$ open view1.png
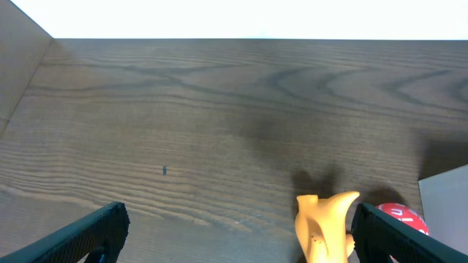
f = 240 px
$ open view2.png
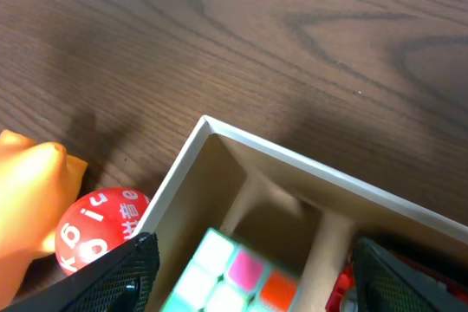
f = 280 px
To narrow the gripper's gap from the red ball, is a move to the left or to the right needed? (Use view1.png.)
right
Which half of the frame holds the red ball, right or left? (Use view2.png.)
left
